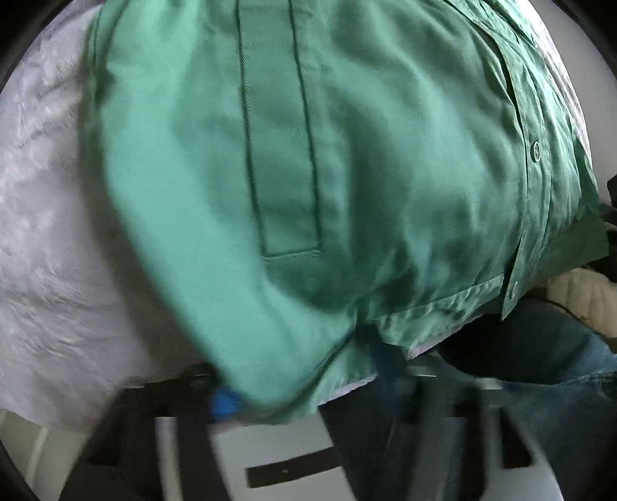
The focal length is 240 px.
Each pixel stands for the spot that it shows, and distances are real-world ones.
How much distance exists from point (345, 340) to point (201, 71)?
0.13 meters

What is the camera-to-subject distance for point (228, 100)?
0.06 m

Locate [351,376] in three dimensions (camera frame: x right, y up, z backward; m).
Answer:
(0.022, -0.059, -0.111)

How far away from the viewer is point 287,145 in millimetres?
71

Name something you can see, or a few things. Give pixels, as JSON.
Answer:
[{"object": "black strip", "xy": [292, 468]}, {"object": "pale grey fleece blanket", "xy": [49, 239]}]

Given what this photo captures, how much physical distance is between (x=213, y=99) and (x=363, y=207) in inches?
2.63

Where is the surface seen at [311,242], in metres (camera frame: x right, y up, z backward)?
(0.001, 0.007, -0.086)

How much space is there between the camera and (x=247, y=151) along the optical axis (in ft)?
0.23

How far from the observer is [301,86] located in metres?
0.06

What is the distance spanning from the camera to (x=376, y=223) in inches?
3.52

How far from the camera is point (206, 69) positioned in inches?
2.12

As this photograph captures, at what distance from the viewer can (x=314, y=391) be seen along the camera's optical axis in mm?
105

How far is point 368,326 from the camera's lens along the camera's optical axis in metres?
0.11
